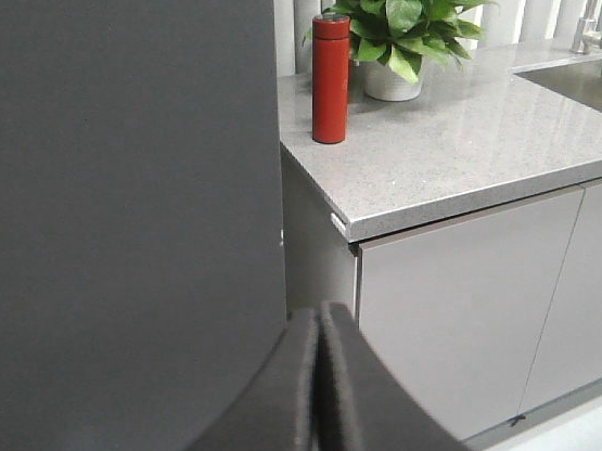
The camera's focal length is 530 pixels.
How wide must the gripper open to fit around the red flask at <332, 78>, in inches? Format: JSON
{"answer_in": 2.5}
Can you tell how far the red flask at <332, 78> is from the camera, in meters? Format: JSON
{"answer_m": 0.921}
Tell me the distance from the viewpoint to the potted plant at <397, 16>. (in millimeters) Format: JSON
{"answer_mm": 963}
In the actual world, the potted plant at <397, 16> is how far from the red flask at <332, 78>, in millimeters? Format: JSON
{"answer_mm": 174}
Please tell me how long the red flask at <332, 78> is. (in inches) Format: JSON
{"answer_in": 8.9}
